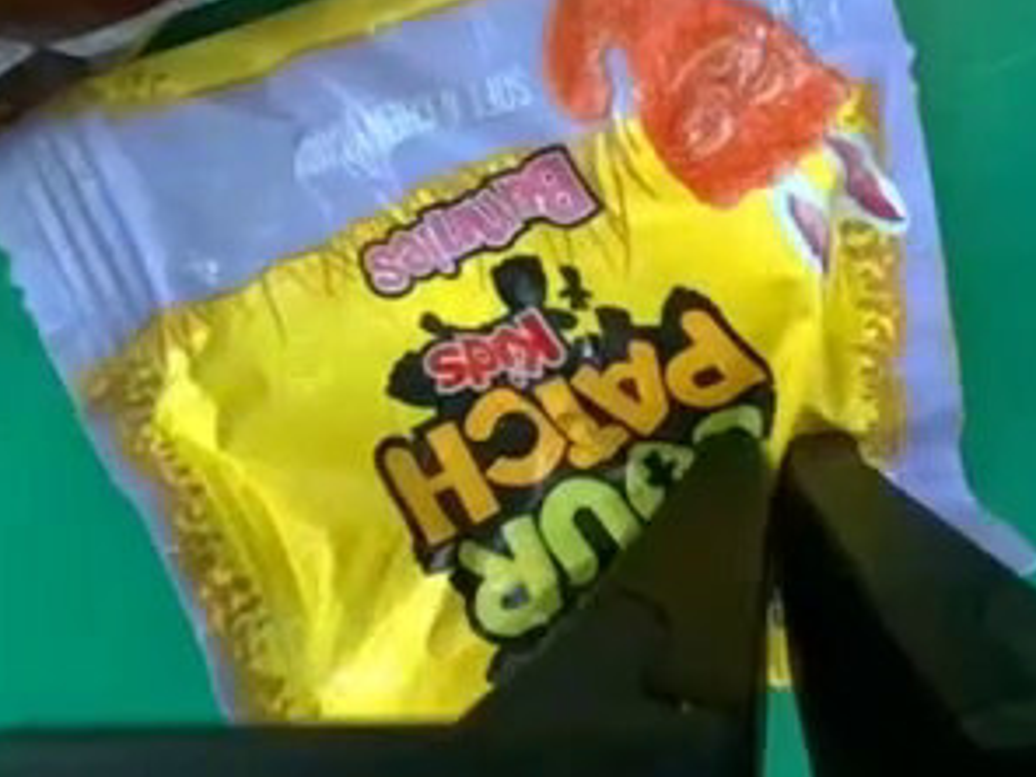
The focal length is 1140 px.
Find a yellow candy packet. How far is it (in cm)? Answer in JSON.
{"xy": [481, 232], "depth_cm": 9.8}
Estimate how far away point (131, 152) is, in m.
0.096
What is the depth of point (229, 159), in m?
0.097
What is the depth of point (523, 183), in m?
0.097
